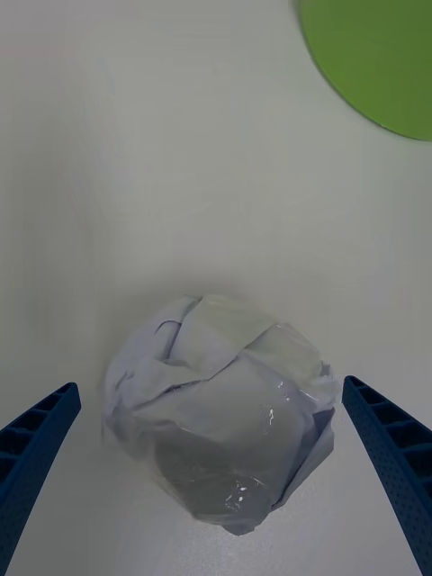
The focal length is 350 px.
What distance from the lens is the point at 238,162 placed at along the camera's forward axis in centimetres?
18.4

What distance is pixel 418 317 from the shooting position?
0.182 metres

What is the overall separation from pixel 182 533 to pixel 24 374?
0.292 feet

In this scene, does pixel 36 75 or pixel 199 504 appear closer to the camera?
pixel 199 504

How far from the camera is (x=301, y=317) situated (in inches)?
6.67

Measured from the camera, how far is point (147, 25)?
0.191 meters

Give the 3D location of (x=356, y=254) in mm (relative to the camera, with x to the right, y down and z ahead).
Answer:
(74, -19, 184)

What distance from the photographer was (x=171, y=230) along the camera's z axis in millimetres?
168

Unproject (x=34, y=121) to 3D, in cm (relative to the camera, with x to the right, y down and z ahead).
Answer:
(-8.7, -8.2, 16.9)

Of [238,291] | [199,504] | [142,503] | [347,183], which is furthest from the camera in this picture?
[347,183]

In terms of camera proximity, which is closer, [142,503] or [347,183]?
[142,503]

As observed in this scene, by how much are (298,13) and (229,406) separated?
0.760 feet

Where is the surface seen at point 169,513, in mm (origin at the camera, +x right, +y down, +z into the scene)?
(-18, 89, 140)

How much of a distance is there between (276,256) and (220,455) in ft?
0.343

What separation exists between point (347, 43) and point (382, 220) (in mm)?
92

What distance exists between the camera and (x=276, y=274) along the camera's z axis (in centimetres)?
17.2

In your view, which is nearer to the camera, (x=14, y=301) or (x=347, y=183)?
(x=14, y=301)

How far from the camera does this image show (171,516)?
14.0 cm

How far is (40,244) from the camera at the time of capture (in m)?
0.155

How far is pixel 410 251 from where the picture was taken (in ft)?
0.625

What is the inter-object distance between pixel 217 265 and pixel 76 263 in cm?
6.3

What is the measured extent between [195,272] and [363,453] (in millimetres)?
113

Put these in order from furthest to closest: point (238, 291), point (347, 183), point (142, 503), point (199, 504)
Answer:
1. point (347, 183)
2. point (238, 291)
3. point (142, 503)
4. point (199, 504)
